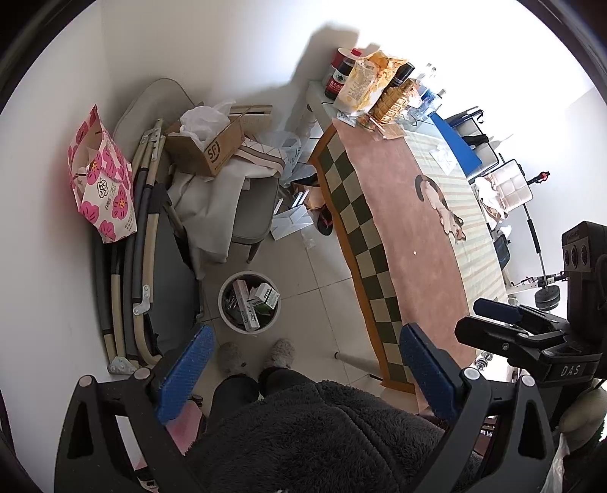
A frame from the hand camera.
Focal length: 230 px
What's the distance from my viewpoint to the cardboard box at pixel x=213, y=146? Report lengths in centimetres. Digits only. 57.2
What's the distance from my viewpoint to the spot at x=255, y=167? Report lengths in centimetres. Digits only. 73.0
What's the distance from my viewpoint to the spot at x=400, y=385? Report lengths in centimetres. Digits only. 60.2
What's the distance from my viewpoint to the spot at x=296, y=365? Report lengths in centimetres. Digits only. 114.2
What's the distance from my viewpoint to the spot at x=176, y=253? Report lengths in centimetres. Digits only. 65.0
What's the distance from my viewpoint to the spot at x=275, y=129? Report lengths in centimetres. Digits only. 97.0
